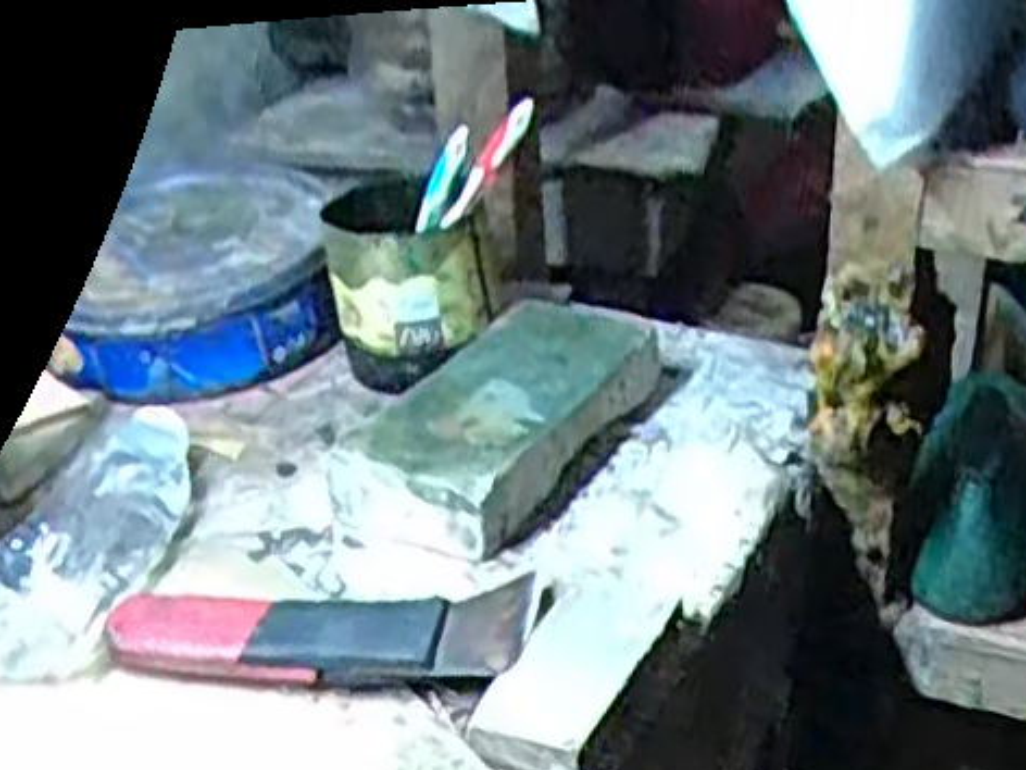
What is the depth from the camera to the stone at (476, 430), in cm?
72.2
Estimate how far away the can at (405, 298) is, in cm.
78.9
